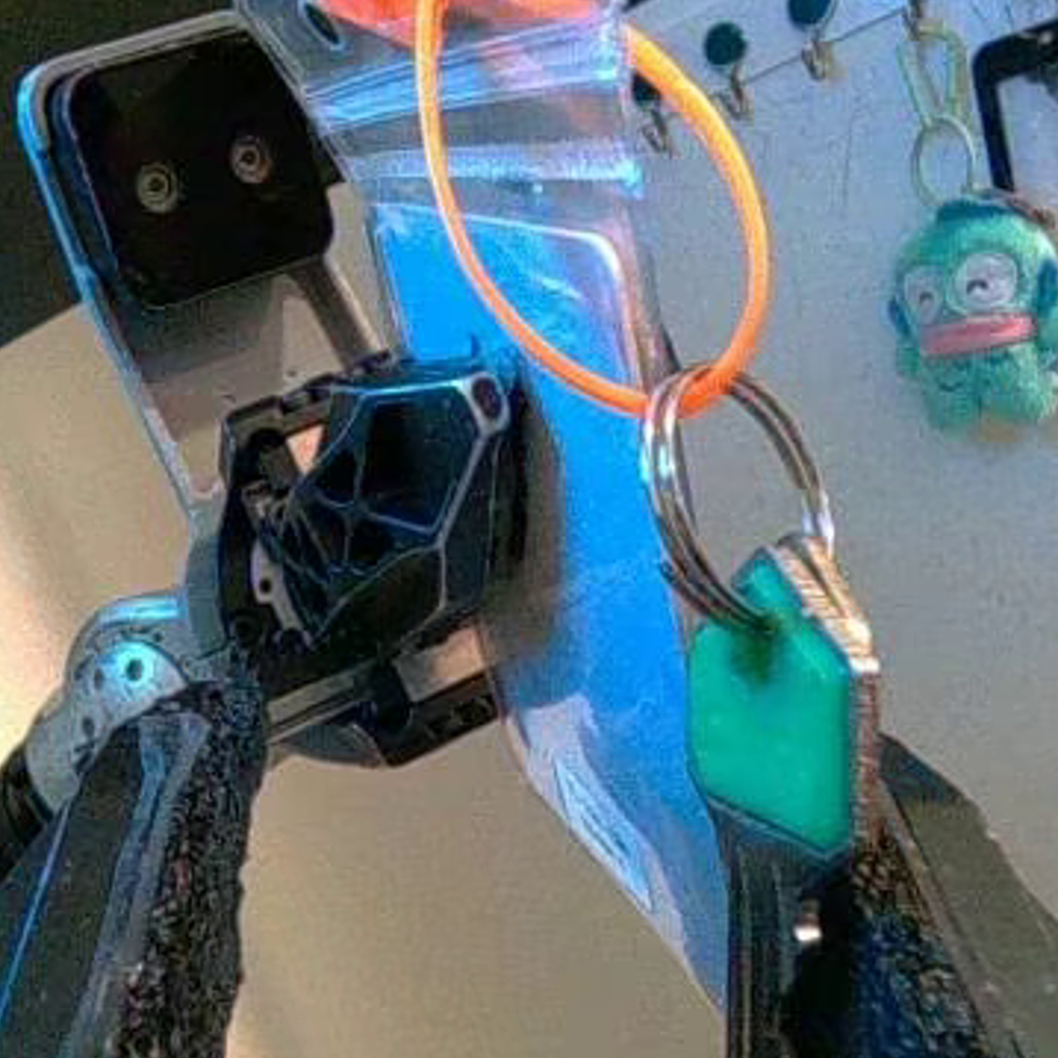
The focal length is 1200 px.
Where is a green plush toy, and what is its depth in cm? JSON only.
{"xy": [971, 313], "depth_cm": 48.1}
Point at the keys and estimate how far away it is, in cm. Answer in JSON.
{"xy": [776, 764], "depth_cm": 7.9}
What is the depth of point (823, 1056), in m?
0.078
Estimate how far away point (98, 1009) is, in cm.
7.1
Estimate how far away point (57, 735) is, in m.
0.295
